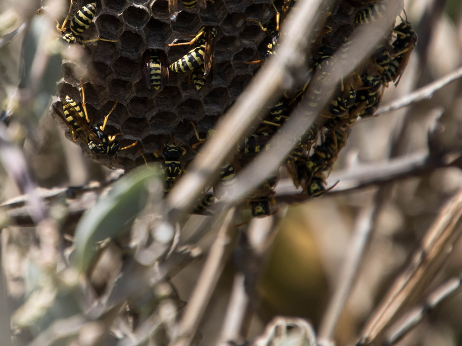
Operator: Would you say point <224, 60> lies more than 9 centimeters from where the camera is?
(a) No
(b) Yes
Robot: b
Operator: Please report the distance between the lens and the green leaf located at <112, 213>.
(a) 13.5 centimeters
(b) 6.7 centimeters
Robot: a
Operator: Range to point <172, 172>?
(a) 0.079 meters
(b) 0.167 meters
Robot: b
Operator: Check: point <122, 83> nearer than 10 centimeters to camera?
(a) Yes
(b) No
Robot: b
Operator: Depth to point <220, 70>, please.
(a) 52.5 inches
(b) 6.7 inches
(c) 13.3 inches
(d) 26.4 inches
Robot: b
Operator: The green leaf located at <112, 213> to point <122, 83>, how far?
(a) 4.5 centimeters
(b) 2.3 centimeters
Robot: a
